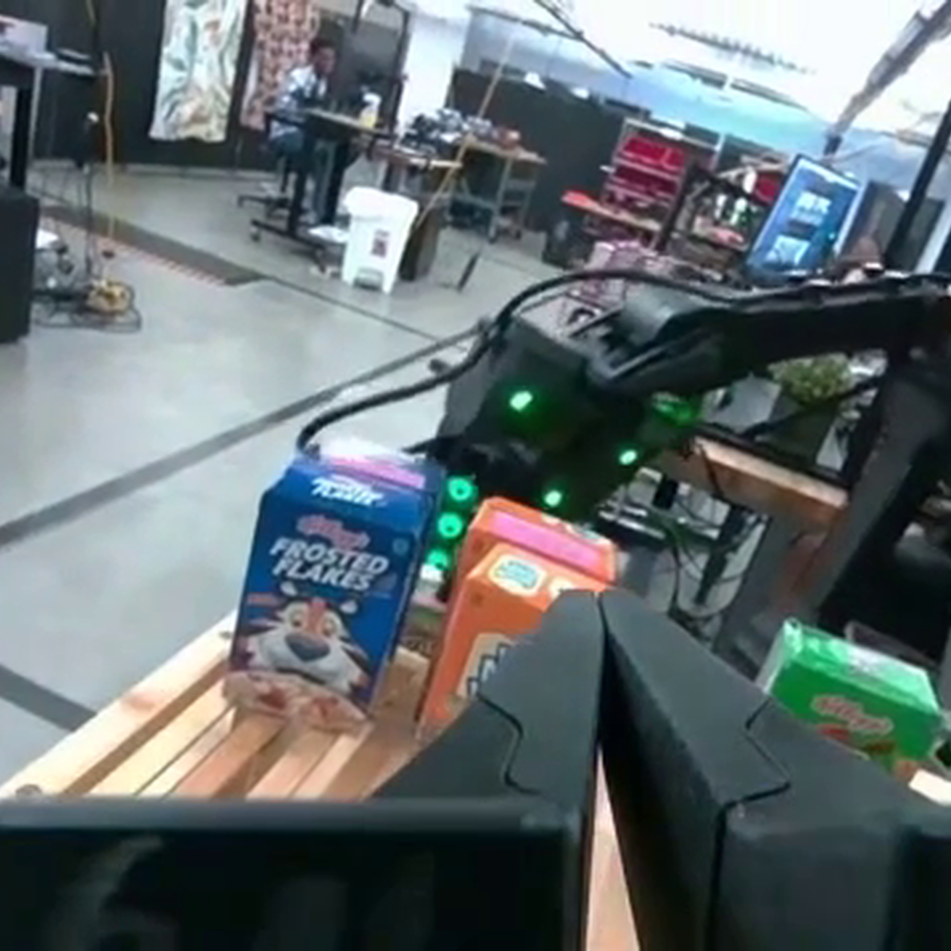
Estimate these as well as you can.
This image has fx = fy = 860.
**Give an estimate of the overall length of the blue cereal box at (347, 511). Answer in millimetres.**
141 millimetres

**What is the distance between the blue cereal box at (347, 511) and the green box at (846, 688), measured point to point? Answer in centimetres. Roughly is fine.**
24 centimetres

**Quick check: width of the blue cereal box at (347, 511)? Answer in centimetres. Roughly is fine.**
8 centimetres

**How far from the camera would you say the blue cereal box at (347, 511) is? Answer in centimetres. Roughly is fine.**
39 centimetres

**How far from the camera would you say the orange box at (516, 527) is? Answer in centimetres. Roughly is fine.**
42 centimetres

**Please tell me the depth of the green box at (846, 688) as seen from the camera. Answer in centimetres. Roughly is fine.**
38 centimetres

